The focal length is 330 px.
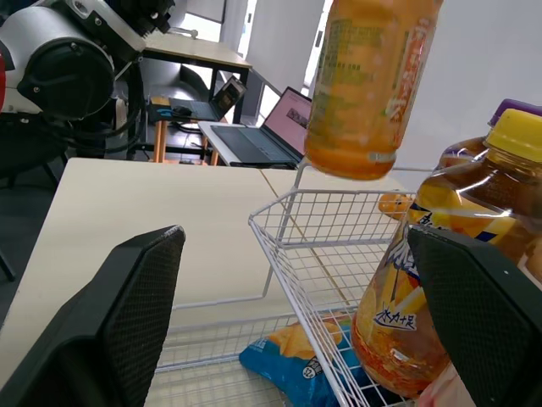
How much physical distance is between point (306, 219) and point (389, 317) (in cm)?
42.9

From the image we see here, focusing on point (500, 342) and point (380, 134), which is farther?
point (380, 134)

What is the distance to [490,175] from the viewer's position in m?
0.150

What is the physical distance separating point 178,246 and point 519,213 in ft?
0.465

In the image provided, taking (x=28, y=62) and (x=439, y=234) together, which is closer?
(x=439, y=234)

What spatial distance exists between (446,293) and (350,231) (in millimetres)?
529

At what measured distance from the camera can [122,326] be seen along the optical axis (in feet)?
0.203

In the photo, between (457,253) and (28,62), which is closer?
(457,253)

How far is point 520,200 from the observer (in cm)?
14.3

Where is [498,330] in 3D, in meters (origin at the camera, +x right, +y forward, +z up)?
(0.045, 0.065, -0.024)

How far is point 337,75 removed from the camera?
161mm

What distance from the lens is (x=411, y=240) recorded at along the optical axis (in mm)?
103

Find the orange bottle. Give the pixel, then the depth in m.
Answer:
[372, 77], 0.154 m

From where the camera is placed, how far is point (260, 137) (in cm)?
133.5

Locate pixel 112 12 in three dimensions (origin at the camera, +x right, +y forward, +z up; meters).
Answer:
(-0.129, 0.261, 0.157)

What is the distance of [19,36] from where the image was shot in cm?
23.7

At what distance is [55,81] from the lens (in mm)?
245

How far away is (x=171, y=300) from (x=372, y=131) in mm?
123
